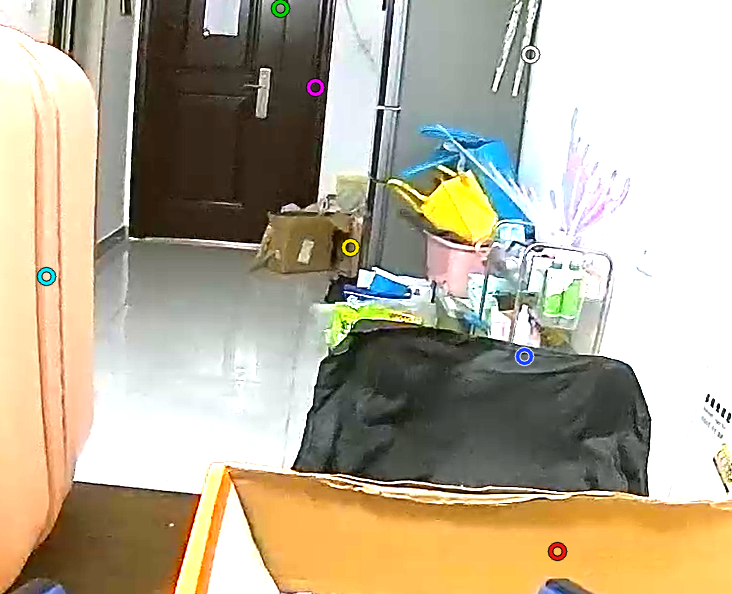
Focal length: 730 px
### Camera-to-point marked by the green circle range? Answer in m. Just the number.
4.30

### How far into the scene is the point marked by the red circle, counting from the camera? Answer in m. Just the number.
0.30

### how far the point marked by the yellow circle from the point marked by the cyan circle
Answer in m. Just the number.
3.68

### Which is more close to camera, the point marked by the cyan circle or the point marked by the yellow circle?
point marked by the cyan circle

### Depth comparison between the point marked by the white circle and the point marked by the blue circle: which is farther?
point marked by the white circle

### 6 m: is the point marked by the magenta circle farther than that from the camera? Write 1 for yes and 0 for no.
0

